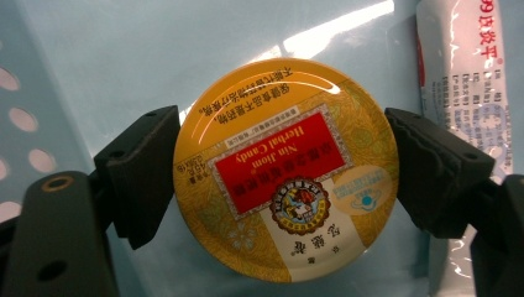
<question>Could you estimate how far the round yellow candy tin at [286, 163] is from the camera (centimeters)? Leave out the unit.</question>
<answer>7.6</answer>
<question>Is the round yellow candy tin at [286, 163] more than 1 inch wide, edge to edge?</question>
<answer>yes</answer>
